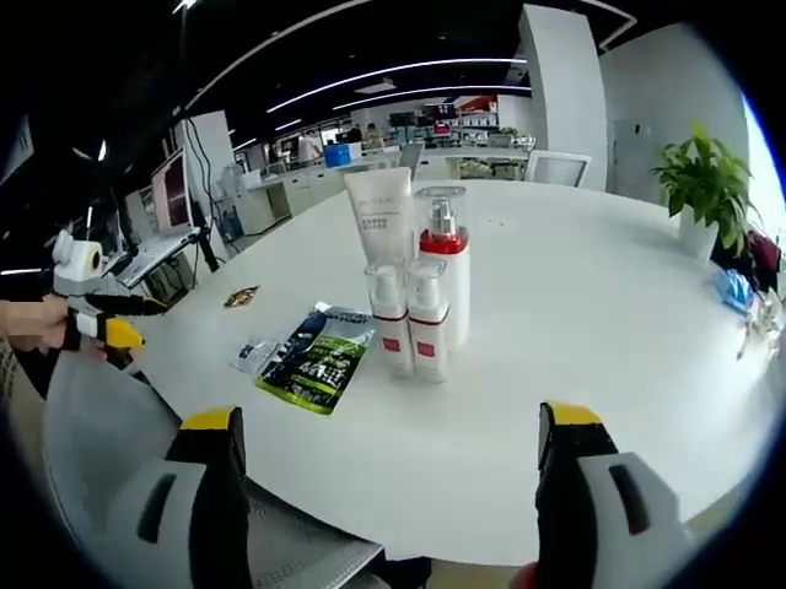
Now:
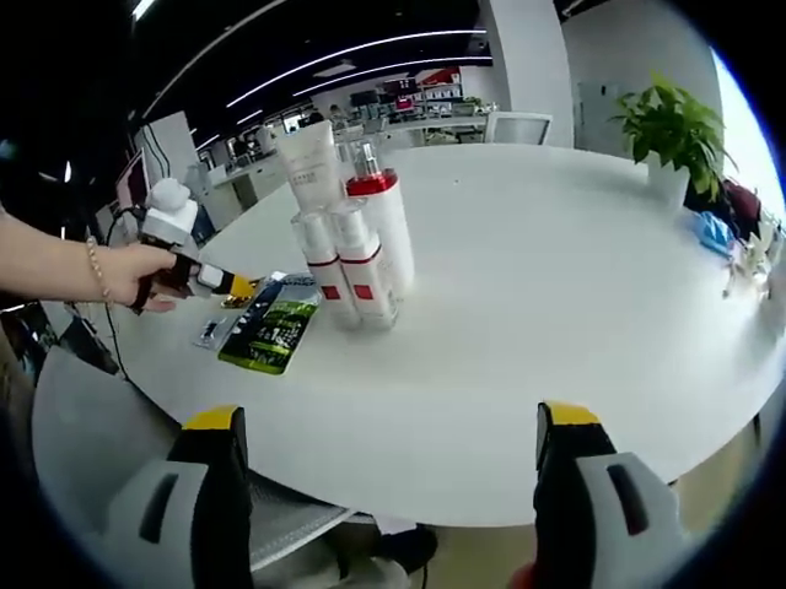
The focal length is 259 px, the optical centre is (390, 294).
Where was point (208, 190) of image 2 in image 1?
[241, 193]
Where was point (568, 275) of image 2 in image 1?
[604, 338]
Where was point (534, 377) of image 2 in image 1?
hidden
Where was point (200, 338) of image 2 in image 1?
[235, 358]
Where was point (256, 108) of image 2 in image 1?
[295, 117]
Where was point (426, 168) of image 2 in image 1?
[469, 205]
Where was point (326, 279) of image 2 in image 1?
[390, 332]
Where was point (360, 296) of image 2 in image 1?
[421, 352]
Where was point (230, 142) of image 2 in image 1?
[266, 148]
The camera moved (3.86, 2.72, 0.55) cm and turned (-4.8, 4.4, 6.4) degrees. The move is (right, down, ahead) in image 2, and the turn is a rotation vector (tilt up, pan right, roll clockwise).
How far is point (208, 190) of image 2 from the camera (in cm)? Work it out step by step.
Same point in image 1: (241, 193)
Lens distortion: too large to triangulate
Estimated depth ≈ 278.6 cm
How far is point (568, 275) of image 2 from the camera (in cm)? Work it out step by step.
Same point in image 1: (604, 338)
Lens distortion: too large to triangulate
Estimated depth ≈ 24.3 cm
